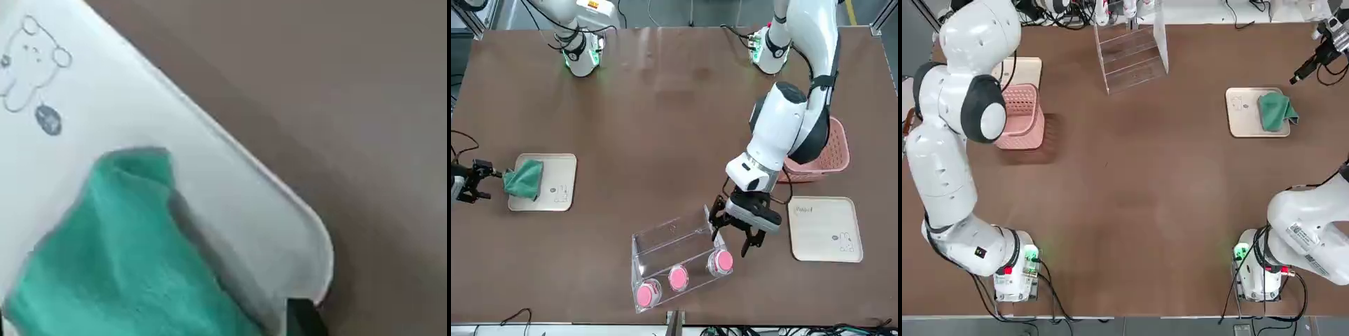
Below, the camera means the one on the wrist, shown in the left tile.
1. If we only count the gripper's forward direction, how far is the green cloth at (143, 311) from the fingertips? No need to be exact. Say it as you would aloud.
Eight centimetres
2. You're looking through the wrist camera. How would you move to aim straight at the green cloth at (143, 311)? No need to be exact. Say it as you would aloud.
One centimetre to the left; four centimetres down
